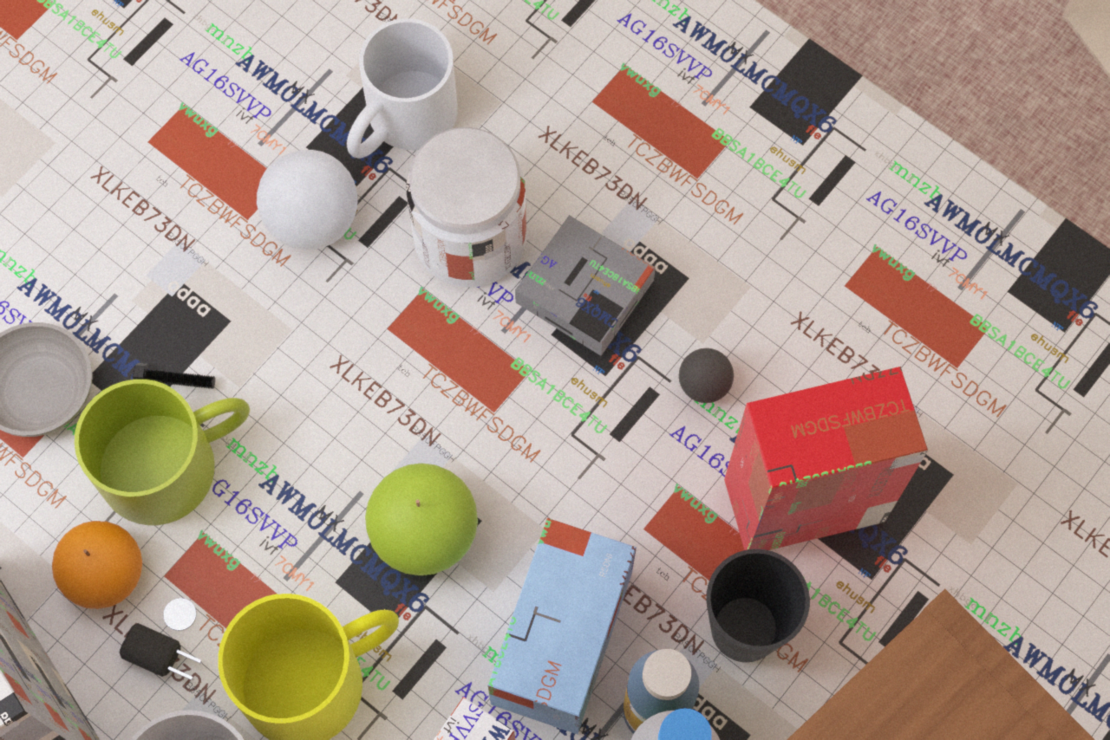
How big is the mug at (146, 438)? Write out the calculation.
Real size ≈ 10.0 cm
Endpoints: (86, 407), (213, 474)
Apparent size = √((213 - 86)² + (474 - 407)²) = 144 px
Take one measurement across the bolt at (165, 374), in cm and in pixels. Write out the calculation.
Real size ≈ 5.9 cm
Endpoints: (134, 370), (214, 382)
Apparent size = √((214 - 134)² + (382 - 370)²) = 81 px
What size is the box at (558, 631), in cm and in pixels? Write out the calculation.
Real size ≈ 13.1 cm
Endpoints: (530, 717), (592, 533)
Apparent size = √((592 - 530)² + (717 - 533)²) = 194 px
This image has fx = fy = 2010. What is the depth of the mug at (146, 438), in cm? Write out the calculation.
Distance = focal length · real size / apparent size = 2010 · 10.0 / 144 = 139.6 cm
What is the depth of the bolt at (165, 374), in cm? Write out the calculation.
Distance = focal length · real size / apparent size = 2010 · 5.9 / 81 = 146.4 cm
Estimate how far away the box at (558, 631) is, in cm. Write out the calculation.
Distance = focal length · real size / apparent size = 2010 · 13.1 / 194 = 135.7 cm
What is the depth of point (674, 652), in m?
1.260
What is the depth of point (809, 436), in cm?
126.8
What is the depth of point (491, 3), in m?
1.569
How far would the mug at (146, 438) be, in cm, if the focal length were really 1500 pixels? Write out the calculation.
Distance = focal length · real size / apparent size = 1500 · 10.0 / 144 = 104.2 cm
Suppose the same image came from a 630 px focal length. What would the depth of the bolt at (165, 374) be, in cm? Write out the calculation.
Distance = focal length · real size / apparent size = 630 · 5.9 / 81 = 45.9 cm
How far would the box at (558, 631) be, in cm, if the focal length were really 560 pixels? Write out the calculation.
Distance = focal length · real size / apparent size = 560 · 13.1 / 194 = 37.8 cm
